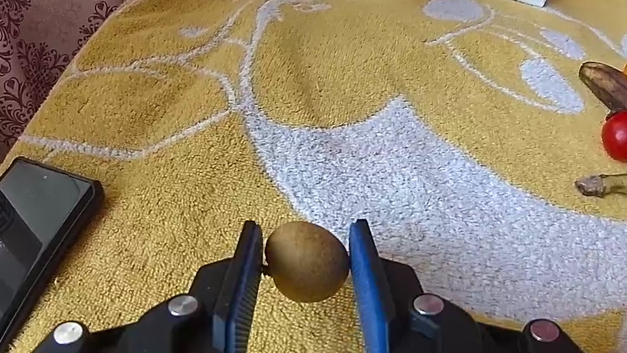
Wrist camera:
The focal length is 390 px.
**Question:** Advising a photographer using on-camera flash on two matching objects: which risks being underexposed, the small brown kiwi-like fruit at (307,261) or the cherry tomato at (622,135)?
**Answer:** The cherry tomato

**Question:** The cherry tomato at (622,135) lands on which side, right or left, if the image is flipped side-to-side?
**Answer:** Left

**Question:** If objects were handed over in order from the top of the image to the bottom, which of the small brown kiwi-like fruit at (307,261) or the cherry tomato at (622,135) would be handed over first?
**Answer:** The cherry tomato

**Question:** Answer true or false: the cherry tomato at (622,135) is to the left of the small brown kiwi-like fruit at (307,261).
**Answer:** False

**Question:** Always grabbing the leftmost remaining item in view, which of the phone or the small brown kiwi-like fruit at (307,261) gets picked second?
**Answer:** The small brown kiwi-like fruit

